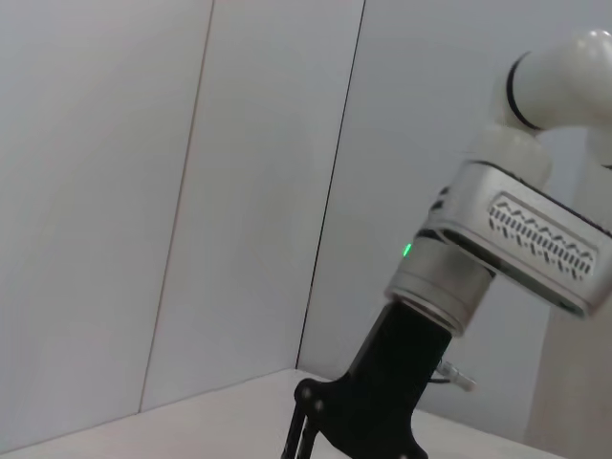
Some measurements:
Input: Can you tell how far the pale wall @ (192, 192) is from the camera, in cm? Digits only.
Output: 69
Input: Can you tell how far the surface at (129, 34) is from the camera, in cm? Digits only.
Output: 56
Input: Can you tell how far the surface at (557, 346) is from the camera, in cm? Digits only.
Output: 94
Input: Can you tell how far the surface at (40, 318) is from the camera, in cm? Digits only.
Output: 54
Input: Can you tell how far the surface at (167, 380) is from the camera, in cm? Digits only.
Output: 72
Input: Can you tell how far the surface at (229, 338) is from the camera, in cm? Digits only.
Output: 83
